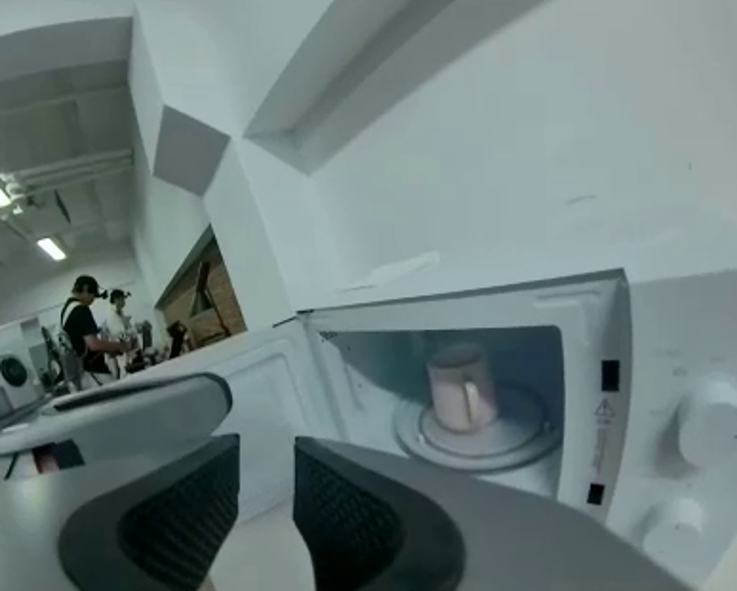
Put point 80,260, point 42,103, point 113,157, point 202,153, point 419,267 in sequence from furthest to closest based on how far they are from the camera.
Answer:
point 80,260, point 113,157, point 42,103, point 202,153, point 419,267

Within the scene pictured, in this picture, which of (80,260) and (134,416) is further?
(80,260)

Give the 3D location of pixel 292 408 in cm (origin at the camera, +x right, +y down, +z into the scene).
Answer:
(-9.9, 16.0, 37.5)

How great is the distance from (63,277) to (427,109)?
6.158 m

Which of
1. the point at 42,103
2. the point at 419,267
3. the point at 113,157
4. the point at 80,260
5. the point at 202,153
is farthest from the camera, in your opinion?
the point at 80,260

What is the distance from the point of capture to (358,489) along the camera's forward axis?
0.237ft

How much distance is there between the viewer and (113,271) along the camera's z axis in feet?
12.757

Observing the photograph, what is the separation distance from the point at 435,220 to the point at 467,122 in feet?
0.646

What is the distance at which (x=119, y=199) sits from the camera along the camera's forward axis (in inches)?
117.62

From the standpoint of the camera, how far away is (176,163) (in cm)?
76.3

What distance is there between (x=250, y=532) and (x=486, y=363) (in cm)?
37.6

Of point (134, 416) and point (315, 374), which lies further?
point (315, 374)

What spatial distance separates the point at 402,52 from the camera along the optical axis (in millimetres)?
499

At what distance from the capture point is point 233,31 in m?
0.532

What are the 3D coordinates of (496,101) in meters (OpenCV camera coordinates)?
(0.236, -0.319, 0.449)

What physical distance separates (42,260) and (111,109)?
390.3 centimetres

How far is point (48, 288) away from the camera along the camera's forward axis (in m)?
3.037

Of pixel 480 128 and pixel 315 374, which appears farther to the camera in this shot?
pixel 480 128

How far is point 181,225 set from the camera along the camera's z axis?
1493 millimetres

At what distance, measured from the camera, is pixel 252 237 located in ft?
2.515

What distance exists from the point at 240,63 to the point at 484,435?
909mm

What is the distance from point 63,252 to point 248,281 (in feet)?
17.614

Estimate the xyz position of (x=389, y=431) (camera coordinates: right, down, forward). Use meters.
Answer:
(0.041, 0.214, 0.445)
